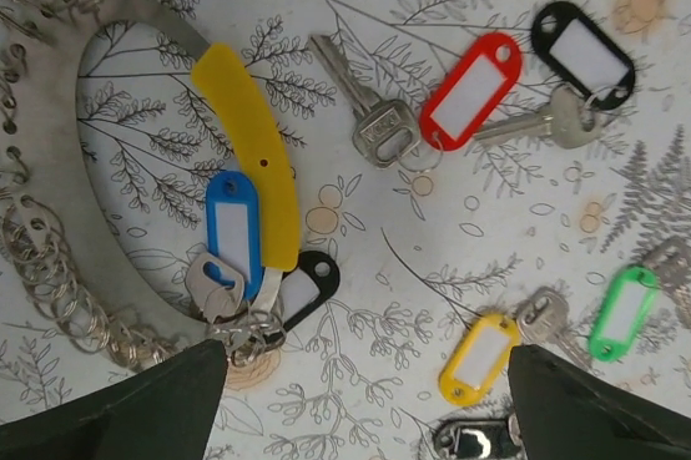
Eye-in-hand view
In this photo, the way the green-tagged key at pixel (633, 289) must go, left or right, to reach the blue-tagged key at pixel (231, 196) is left.
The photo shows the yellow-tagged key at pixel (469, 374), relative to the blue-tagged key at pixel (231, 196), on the right.
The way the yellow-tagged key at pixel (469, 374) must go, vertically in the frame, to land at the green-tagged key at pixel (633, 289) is up.
